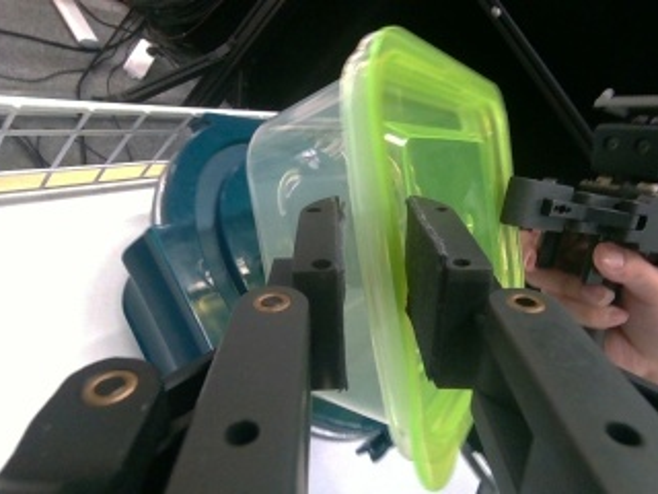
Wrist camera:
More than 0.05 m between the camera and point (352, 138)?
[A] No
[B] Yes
[B]
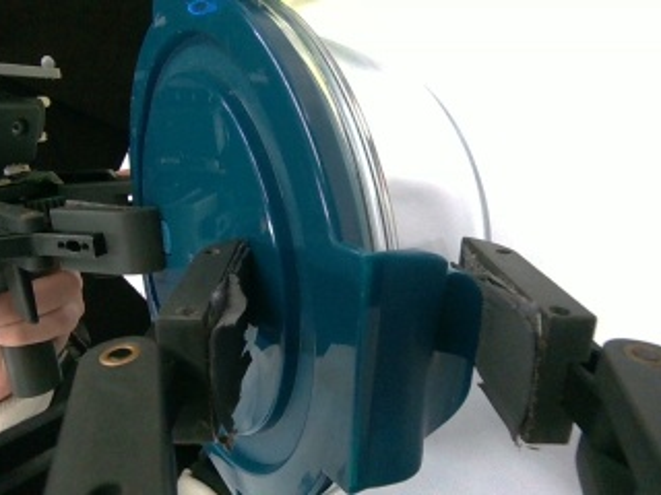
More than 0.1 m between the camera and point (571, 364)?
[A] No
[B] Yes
[A]
